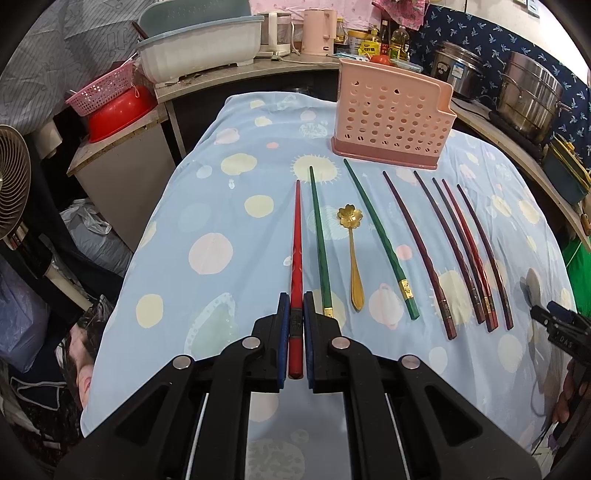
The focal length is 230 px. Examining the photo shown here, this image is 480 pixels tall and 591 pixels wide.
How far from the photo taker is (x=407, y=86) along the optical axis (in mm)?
217

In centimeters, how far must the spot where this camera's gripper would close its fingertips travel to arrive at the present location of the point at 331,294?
7.1

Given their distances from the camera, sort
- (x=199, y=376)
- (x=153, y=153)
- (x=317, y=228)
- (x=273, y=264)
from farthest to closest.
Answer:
(x=153, y=153) → (x=317, y=228) → (x=273, y=264) → (x=199, y=376)

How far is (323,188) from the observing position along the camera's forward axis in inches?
10.90

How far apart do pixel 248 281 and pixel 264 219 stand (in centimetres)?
7.6

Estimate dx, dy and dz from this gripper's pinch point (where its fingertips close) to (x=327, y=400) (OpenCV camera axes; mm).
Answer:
(23, 83, 4)

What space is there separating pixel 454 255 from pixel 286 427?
24.4 centimetres

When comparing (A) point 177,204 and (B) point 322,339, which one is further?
(A) point 177,204

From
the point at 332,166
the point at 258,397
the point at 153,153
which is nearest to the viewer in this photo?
the point at 258,397

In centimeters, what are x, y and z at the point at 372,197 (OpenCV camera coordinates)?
(9.6, -5.3, 27.0)

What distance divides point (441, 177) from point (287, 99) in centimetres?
34.2

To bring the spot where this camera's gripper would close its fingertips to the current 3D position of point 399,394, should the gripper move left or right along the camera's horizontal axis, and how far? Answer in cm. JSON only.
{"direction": "right", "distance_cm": 3.2}

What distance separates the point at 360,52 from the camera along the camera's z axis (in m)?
0.802

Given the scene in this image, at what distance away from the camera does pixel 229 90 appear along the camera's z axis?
0.559 metres

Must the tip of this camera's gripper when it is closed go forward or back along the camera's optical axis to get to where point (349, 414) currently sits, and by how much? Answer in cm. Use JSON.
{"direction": "back", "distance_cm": 8.6}

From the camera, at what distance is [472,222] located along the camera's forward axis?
252 mm

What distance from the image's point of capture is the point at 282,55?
67.7 cm

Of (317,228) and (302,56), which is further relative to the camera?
(302,56)

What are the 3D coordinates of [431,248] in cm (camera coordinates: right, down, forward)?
(15.3, 1.0, 22.4)

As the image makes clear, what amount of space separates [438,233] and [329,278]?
0.152 metres

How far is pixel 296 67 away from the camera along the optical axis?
554mm

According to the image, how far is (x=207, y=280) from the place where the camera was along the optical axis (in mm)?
194

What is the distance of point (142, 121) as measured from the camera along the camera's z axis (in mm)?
500

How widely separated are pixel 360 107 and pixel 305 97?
21.8 centimetres

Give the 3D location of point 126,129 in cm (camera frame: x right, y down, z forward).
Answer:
(-50.8, -33.2, 48.1)

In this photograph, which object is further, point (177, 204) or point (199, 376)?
point (177, 204)

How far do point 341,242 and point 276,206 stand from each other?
0.084 m
